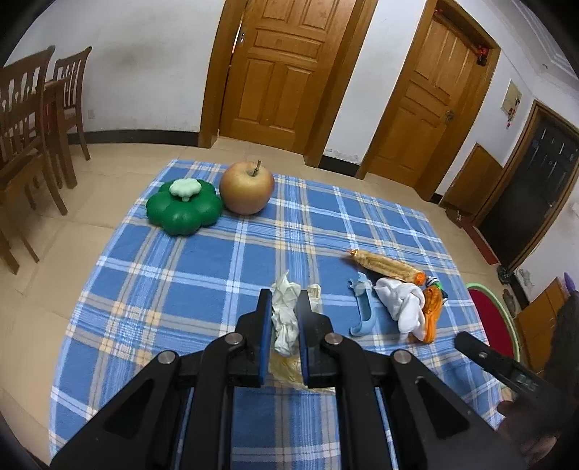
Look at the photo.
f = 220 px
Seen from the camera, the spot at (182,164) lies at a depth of 34 cm.
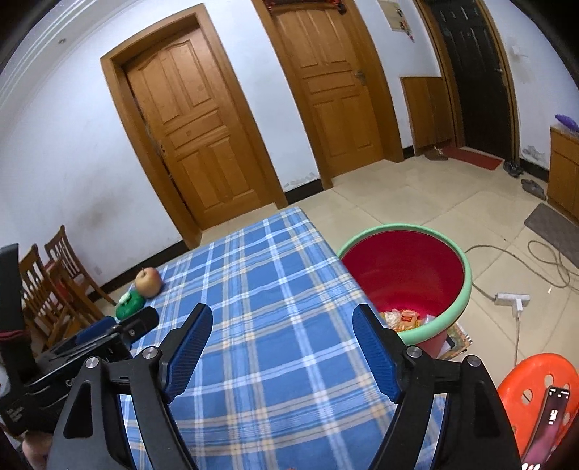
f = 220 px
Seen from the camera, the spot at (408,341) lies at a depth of 22 cm.
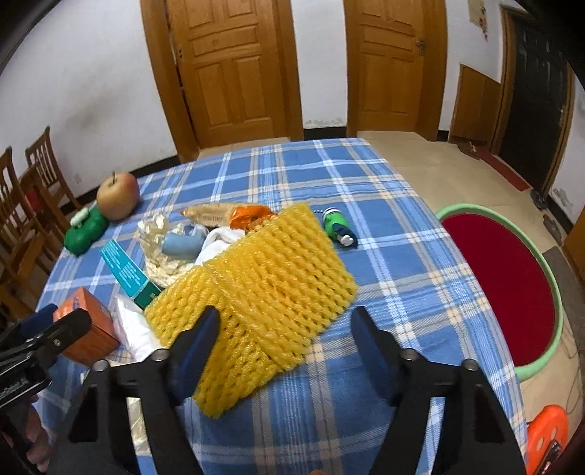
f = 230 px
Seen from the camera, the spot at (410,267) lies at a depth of 17 cm.
